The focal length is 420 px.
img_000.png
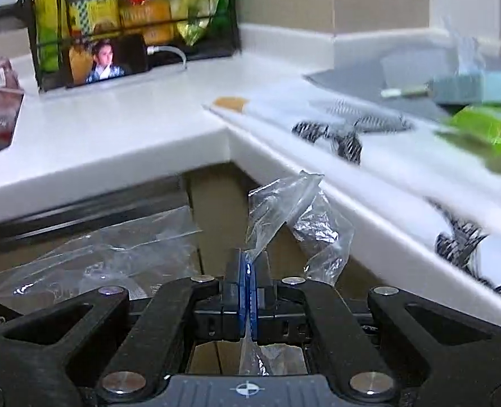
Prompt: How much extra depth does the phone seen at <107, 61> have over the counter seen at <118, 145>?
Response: 30.0 centimetres

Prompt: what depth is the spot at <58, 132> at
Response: 47.8 centimetres

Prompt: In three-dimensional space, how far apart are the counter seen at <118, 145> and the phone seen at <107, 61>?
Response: 38.3 centimetres

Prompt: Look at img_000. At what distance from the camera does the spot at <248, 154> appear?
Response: 39.9 centimetres

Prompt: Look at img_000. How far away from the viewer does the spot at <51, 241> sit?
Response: 40.8 centimetres

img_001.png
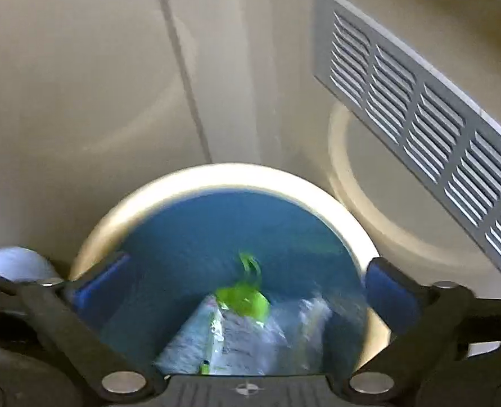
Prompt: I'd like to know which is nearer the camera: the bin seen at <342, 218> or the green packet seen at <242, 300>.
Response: the bin

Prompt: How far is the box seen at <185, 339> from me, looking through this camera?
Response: 50.3 centimetres

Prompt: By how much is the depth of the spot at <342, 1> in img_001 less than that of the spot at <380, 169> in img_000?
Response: 4.7 centimetres

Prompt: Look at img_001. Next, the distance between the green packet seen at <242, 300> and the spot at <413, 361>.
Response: 46.5 centimetres

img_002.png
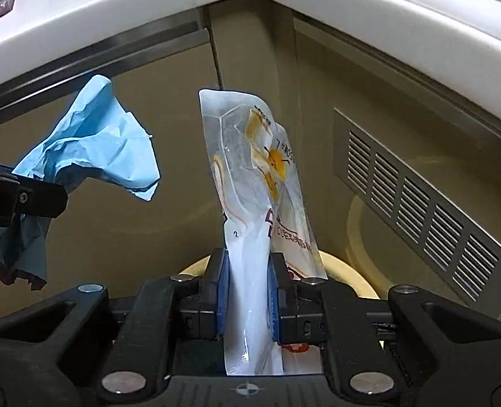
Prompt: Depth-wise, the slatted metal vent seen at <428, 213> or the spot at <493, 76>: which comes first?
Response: the spot at <493, 76>

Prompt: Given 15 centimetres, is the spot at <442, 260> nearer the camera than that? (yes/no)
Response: no

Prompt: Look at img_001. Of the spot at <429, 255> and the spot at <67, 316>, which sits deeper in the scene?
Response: the spot at <429, 255>

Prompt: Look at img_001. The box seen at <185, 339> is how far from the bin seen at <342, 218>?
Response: 25.8 centimetres

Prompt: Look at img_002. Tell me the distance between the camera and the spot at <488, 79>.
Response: 18.5 centimetres

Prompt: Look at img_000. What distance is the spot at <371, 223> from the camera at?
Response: 25.1 centimetres

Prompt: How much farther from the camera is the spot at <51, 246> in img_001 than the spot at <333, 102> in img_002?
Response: 7.8 centimetres

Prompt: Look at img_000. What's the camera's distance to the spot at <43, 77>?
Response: 69.1 centimetres

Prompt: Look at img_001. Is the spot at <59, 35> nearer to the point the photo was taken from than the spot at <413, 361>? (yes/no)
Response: no

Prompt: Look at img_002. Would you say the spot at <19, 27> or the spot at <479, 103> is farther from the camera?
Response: the spot at <19, 27>

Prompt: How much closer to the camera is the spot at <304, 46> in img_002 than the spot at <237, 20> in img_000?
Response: 44.3 centimetres

